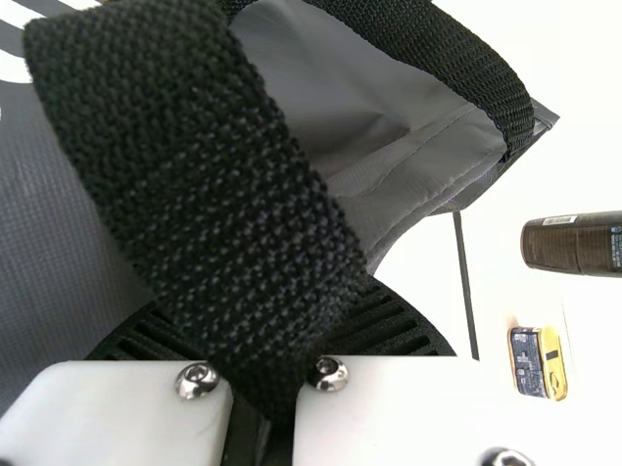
Input: Could you tell me how far apart pixel (591, 113) and pixel (514, 255) really are?
Output: 28.7 centimeters
Input: Need to know if pixel (541, 385) is further from the camera than pixel (591, 113). (yes/no)
Output: No
Input: Checking: how far is pixel (532, 350) from my camera right now?
Output: 50.7 centimeters
Input: Estimate depth: pixel (583, 439).
Output: 62.3 centimeters
Input: How far off is pixel (532, 350) from pixel (542, 149)?
Output: 39.6 centimeters
Input: Which is the more distant of pixel (542, 149) and pixel (531, 81)?
Output: Pixel (542, 149)
